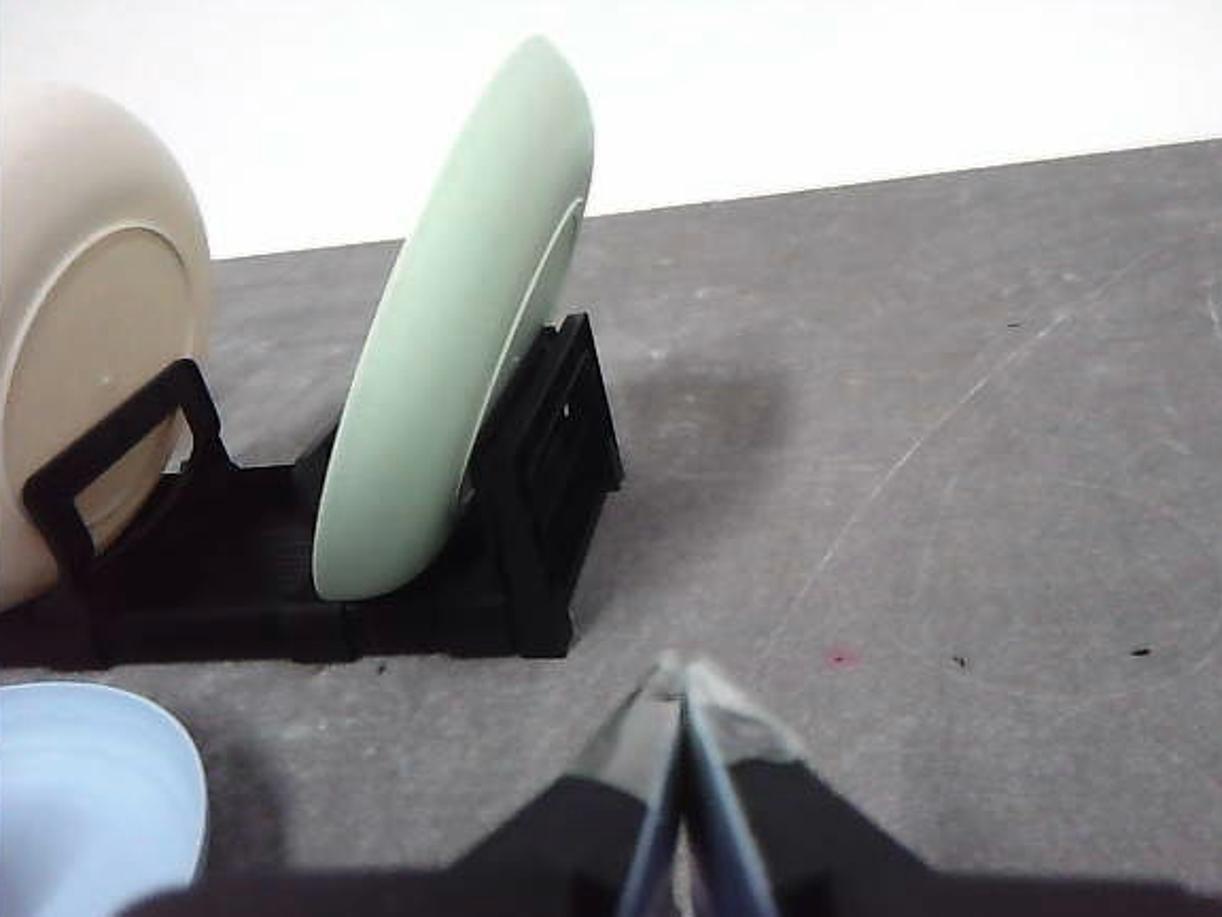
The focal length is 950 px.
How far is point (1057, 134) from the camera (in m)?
0.700
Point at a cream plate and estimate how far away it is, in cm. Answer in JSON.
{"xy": [88, 315], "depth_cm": 33.0}
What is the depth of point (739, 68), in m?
0.701
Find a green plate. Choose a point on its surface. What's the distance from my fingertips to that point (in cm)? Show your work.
Where the fingertips would meet: at (684, 686), depth ≈ 13.4 cm
Green plate: at (446, 315), depth ≈ 24.2 cm
Forward = object depth - fingertip depth = 24.2 - 13.4 = 10.8 cm
Right of the fingertips ≈ -6.0 cm
Down from the fingertips ≈ -7.3 cm
Distance = √(forward² + right² + down²) = √(10.8² + (-6.0)² + (-7.3)²) = 14.4 cm
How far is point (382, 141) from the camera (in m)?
0.762
